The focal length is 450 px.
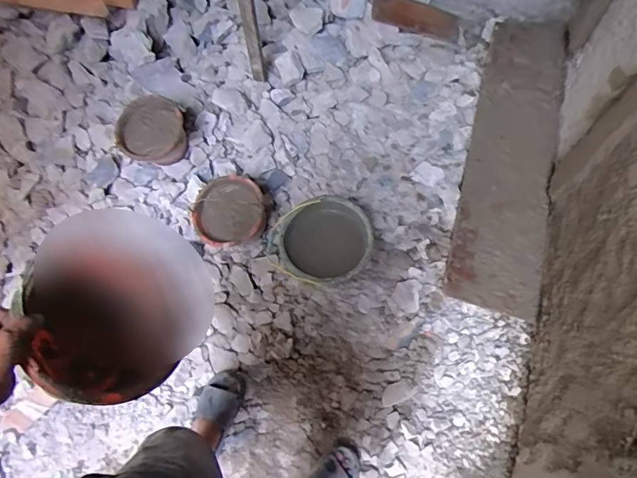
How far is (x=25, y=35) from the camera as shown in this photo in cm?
227.7

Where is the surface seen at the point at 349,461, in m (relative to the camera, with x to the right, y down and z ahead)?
(0.092, 0.655, 1.323)

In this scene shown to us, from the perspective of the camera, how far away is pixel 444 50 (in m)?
2.127

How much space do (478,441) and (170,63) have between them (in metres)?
1.998

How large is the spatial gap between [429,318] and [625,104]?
79.6 centimetres

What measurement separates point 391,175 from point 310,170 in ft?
1.022

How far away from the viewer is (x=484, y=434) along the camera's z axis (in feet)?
4.391

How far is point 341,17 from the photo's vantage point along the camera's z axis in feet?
7.036

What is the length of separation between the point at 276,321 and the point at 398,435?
51.8 cm

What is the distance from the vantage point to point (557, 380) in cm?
112.5

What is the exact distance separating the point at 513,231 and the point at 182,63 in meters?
1.649

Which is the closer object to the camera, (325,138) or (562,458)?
(562,458)

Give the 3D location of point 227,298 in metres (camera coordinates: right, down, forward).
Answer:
(-0.317, 0.208, 1.569)

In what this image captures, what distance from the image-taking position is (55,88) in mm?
2048

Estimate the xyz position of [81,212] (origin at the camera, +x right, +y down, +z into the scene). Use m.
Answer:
(-0.952, -0.107, 1.802)

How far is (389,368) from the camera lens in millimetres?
1415

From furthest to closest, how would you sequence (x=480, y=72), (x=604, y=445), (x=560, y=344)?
(x=480, y=72) → (x=560, y=344) → (x=604, y=445)

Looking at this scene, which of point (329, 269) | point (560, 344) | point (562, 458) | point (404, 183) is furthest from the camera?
point (404, 183)

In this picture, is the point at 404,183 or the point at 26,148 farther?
the point at 26,148

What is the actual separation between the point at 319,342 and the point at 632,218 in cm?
92.6

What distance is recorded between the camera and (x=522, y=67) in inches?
73.44

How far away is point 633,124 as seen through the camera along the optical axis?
107.0cm

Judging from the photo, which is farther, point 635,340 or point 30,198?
point 30,198
